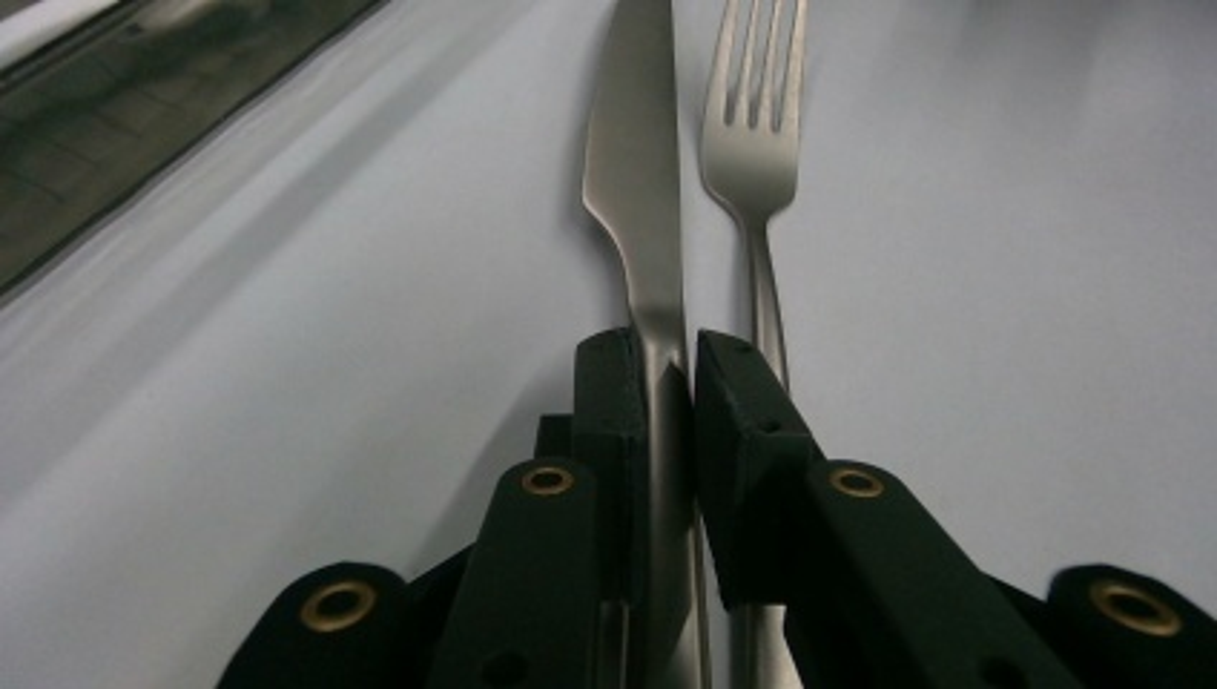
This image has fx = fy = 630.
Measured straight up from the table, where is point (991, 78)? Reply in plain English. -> Its height is 0 millimeters.
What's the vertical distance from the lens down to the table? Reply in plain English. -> It's 107 millimeters up.
